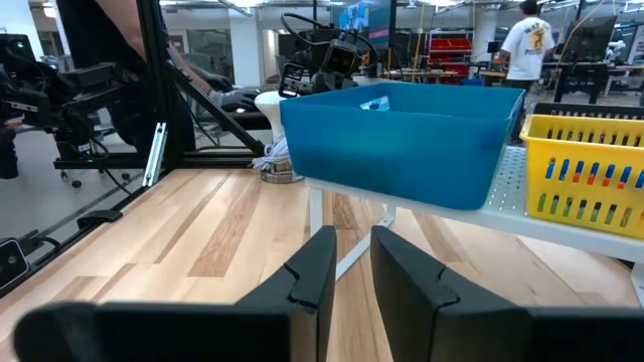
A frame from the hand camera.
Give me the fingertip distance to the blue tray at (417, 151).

14.5 cm

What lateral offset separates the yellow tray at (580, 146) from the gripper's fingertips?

14.2 cm right

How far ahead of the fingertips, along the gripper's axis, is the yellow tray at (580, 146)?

9.0 cm

